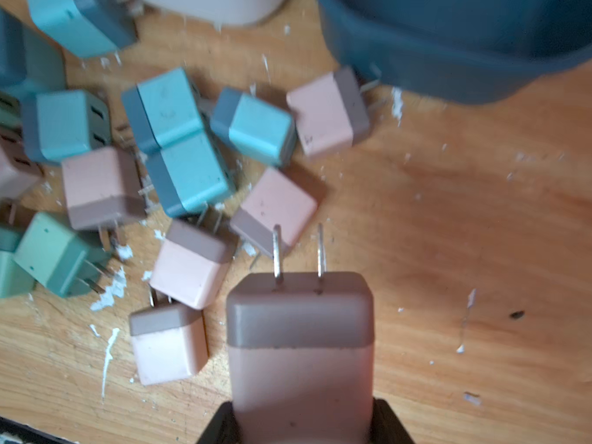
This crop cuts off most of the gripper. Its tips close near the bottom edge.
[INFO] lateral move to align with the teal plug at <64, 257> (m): left by 0.16
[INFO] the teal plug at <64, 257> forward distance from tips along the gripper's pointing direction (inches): 4
